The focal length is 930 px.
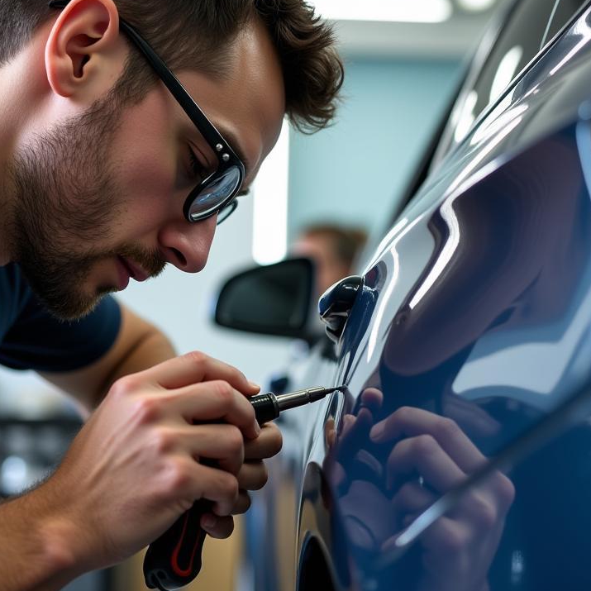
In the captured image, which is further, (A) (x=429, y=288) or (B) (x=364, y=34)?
(B) (x=364, y=34)

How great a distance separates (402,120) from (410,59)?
1.37 feet

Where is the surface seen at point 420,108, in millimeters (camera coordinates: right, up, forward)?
(844, 1263, 6391)

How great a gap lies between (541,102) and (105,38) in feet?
2.01

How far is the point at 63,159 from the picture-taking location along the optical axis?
1104 mm

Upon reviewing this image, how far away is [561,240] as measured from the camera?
1.67 feet

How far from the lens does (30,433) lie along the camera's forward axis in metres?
3.94

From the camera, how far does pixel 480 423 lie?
525 millimetres

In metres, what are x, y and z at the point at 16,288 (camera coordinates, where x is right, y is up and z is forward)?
(-0.44, 0.01, 1.44)

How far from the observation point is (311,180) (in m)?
6.23

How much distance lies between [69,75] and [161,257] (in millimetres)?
238

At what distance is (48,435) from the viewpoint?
12.9 feet

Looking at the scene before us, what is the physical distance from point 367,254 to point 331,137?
4901 millimetres

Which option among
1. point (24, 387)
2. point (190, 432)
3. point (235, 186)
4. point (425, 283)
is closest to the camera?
point (425, 283)

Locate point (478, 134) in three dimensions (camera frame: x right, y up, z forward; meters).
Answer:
(0.15, 0.13, 0.78)

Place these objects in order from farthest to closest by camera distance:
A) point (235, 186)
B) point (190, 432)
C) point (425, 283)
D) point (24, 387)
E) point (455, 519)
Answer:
point (24, 387)
point (235, 186)
point (190, 432)
point (425, 283)
point (455, 519)

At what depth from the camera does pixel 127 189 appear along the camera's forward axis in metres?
1.09

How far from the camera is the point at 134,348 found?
1621 millimetres

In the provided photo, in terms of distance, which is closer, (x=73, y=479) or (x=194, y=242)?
(x=73, y=479)

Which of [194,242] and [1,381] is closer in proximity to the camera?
[194,242]

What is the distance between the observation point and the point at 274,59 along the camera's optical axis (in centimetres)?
120

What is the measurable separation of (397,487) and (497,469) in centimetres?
8
